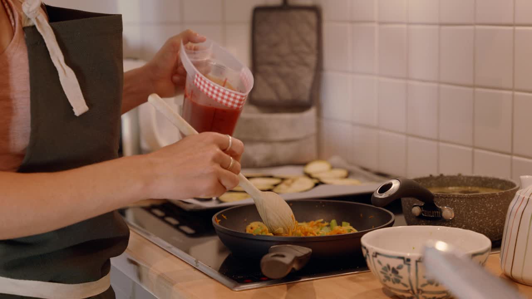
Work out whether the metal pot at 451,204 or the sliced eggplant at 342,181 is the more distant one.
The sliced eggplant
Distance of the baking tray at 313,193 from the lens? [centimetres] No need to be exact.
About 181 centimetres
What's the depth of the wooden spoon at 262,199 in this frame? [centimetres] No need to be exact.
About 146 centimetres
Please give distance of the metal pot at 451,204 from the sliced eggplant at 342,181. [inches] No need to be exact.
About 20 inches
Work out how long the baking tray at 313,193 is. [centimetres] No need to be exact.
About 40 centimetres
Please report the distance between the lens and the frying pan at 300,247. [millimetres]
About 1348 millimetres
